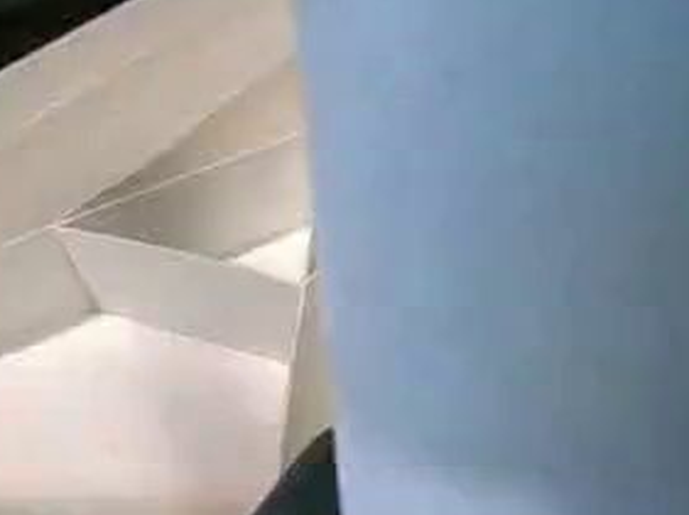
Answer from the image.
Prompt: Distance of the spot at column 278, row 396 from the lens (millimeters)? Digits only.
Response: 329

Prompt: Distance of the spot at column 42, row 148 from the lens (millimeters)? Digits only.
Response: 456

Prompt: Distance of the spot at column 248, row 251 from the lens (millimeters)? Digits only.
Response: 409

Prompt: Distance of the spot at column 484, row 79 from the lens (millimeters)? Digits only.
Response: 46

